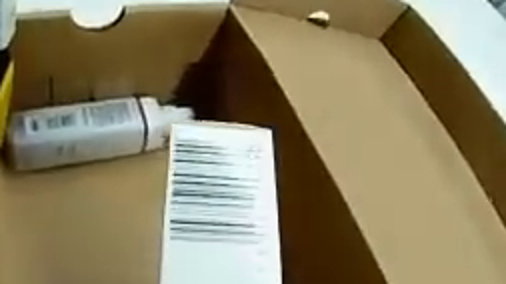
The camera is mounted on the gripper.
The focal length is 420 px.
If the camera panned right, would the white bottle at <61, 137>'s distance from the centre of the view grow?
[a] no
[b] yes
b
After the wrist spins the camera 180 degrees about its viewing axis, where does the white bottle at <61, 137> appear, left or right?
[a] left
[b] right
b
